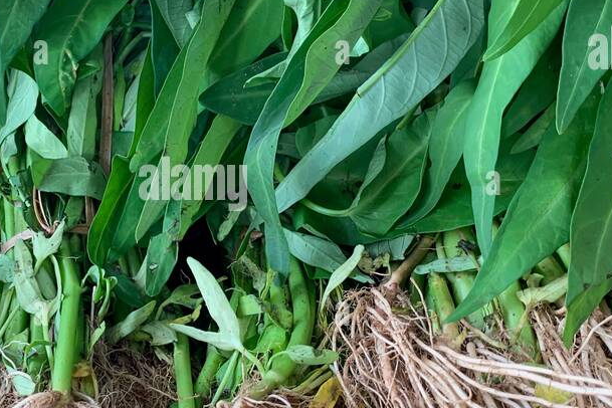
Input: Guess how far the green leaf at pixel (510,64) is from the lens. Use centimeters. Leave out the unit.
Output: 33.4
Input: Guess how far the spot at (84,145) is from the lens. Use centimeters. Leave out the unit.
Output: 42.0
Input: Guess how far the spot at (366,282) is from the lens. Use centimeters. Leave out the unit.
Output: 39.6
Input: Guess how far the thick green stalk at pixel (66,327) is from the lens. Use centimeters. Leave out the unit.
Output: 40.3
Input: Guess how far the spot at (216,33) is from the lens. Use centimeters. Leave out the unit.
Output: 37.4
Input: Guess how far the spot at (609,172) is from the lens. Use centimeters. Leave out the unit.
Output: 32.9
